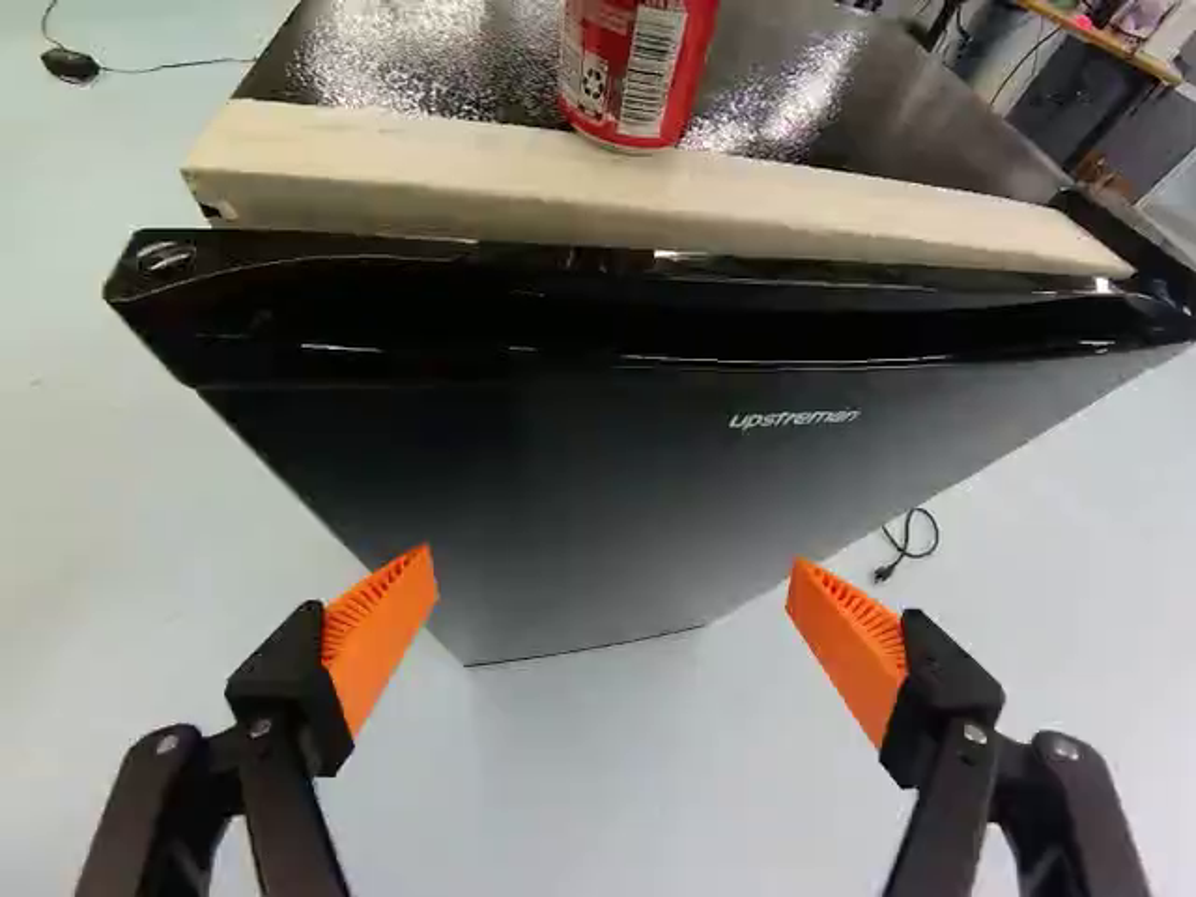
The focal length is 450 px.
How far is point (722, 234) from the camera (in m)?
0.184
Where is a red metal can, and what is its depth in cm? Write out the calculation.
Pixel: (634, 64)
Opposite edges: (561, 75), (699, 75)
Apparent size = 699 - 561 = 138 px
Physical size ~ 5.4 cm
Distance = focal length * physical size / apparent size = 450 * 5.4 / 138 = 17.6 cm
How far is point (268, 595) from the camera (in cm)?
76.1
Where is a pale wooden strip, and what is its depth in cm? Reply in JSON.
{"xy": [432, 178], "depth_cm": 15.9}
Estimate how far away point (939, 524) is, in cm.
116.8
